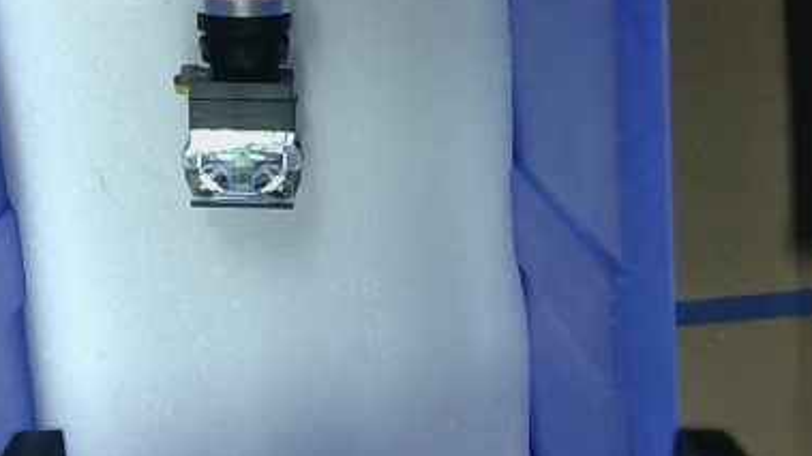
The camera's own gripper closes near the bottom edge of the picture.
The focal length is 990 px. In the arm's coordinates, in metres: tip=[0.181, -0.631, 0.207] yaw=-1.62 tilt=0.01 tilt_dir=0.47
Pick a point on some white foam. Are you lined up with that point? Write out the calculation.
White foam: pixel (318, 358)
Where the gripper would land: (345, 209)
Offset right in the image: about -0.010 m
Offset up in the image: about -0.054 m
Image right, in the arm's axes = (cos(yaw), sin(yaw)) = (cos(-1.62), sin(-1.62)) = (-0.049, -0.999)
Image up, in the arm's axes = (-sin(yaw), cos(yaw)) = (0.999, -0.049)
Move = offset right * image right + offset up * image up = -0.010 * (-0.049, -0.999) + (-0.054) * (0.999, -0.049) = (-0.053, 0.013) m
Goal = tip + move = (0.181, -0.631) + (-0.053, 0.013) = (0.128, -0.618) m
Distance to move = sqrt((-0.053)^2 + 0.013^2) = 0.055 m
Lined up (within 0.02 m)? 0.055 >= 0.02, so no
